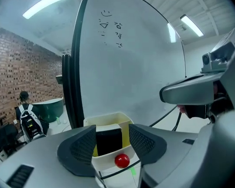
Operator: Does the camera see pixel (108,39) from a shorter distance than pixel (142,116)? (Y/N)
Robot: Y.
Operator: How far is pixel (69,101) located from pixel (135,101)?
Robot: The distance is about 21.1 centimetres.
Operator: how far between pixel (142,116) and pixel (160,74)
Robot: approx 22.5 centimetres
